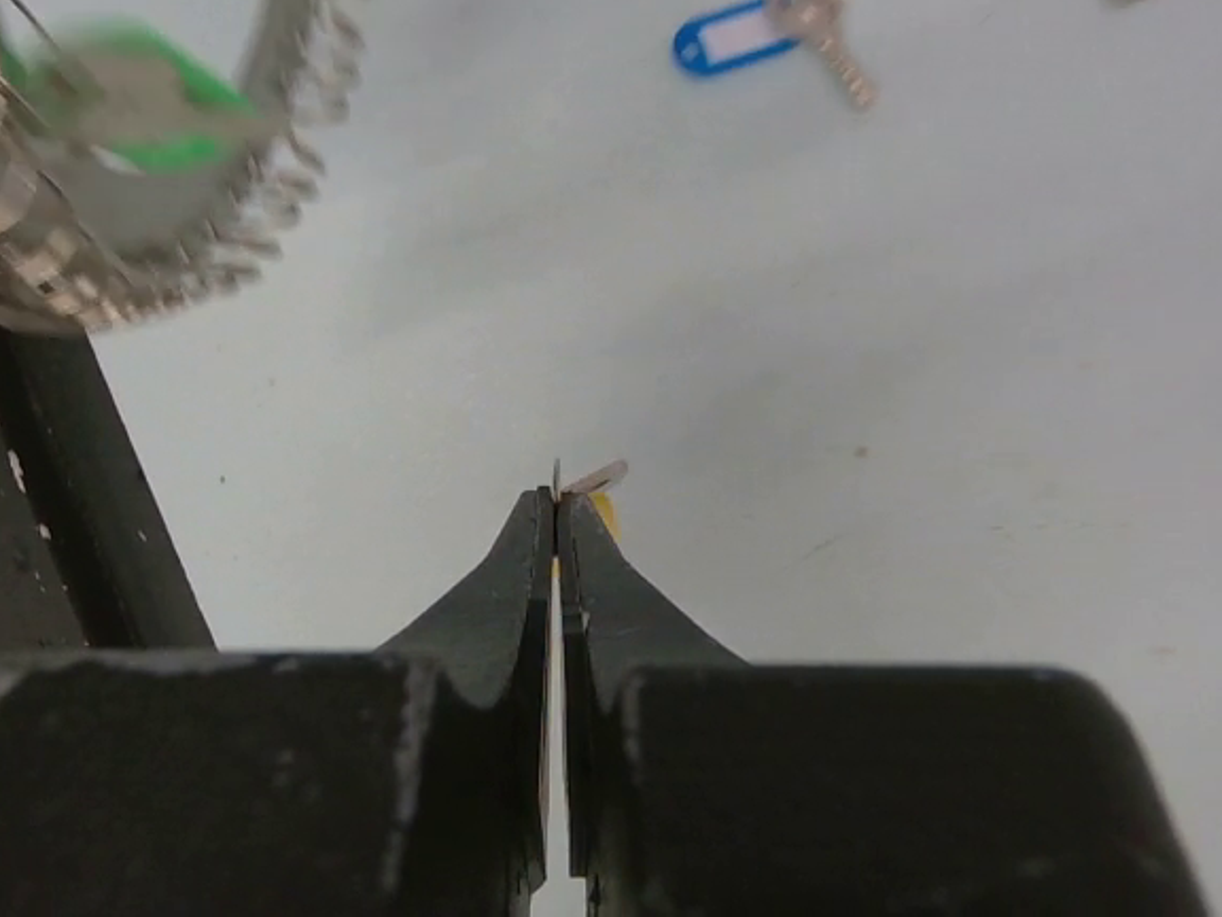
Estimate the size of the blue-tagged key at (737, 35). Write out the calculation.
Physical size ≈ 3.7 cm
Edge pixels: (675, 56), (774, 24)
Apparent size = √((774 − 675)² + (56 − 24)²) = 104 px
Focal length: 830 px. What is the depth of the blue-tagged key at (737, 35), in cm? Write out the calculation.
Depth = focal length × physical size / apparent size = 830 × 3.7 / 104 = 29.5 cm
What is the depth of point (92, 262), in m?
0.12
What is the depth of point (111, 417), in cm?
31.0
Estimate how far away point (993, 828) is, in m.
0.03
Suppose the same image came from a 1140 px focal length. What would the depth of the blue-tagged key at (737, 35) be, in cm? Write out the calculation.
Depth = focal length × physical size / apparent size = 1140 × 3.7 / 104 = 40.6 cm
